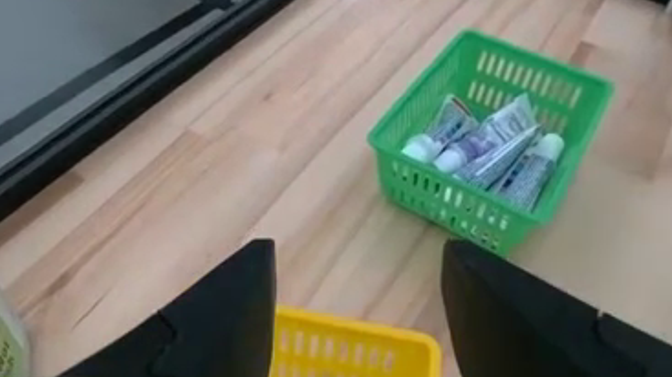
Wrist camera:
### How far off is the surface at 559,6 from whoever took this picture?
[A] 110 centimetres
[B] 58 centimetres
B

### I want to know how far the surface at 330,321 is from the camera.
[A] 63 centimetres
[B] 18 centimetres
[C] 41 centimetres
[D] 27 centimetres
D

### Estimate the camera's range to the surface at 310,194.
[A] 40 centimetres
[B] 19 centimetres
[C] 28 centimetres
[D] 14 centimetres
A

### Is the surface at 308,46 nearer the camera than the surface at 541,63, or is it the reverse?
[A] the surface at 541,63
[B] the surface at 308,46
A

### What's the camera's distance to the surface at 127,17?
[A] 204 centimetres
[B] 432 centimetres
A

